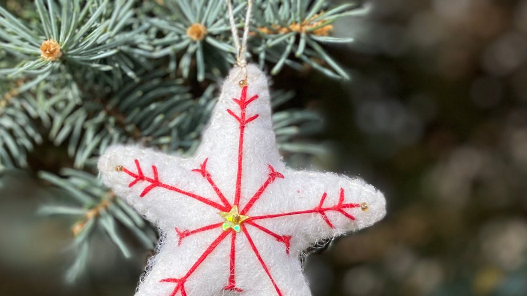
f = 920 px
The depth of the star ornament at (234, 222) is 11.5 inches.
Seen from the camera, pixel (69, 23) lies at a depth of 11.2 inches.
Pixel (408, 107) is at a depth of 18.4 inches.
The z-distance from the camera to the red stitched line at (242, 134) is 11.5 inches.
